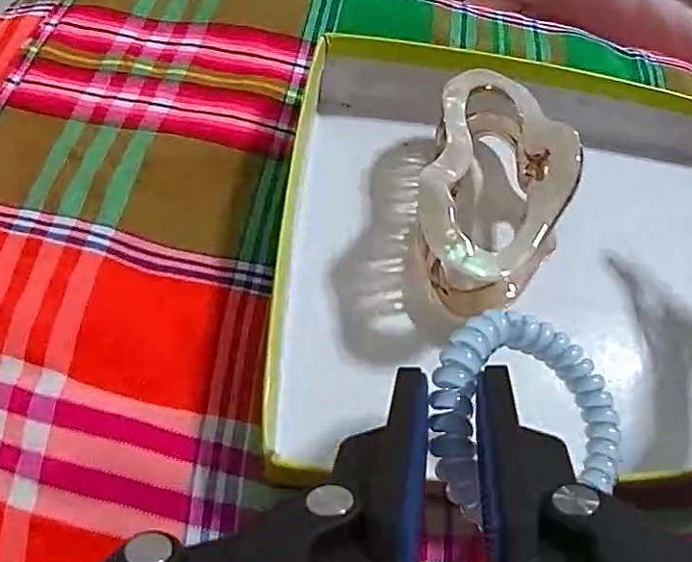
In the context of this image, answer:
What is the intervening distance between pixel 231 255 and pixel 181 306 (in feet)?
0.079

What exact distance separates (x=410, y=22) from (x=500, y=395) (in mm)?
199

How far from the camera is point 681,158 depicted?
229mm

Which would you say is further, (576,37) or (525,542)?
(576,37)

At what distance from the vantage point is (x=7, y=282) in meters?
0.171

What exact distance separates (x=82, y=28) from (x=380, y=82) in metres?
0.139

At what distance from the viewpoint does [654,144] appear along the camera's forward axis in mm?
227

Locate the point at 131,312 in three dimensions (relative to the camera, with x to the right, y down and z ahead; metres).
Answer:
(-0.066, 0.010, 0.174)

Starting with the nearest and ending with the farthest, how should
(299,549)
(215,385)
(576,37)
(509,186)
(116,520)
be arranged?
(299,549) < (116,520) < (215,385) < (509,186) < (576,37)

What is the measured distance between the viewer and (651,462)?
16.5 centimetres

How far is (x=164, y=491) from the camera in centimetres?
14.9

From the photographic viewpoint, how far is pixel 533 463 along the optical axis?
88mm

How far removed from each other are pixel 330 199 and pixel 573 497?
0.145 meters

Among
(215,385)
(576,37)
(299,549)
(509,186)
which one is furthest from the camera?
(576,37)

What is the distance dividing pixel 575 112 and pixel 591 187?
3.2cm

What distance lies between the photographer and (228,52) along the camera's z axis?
0.232m

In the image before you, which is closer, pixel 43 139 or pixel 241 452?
pixel 241 452

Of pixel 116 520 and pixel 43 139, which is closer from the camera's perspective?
pixel 116 520

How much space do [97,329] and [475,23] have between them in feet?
0.692

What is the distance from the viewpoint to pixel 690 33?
0.339 metres

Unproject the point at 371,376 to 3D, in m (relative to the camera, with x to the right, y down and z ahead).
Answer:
(0.007, 0.028, 0.174)

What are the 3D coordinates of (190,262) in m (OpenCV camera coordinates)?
(-0.050, -0.005, 0.186)

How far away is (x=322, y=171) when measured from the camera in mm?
209
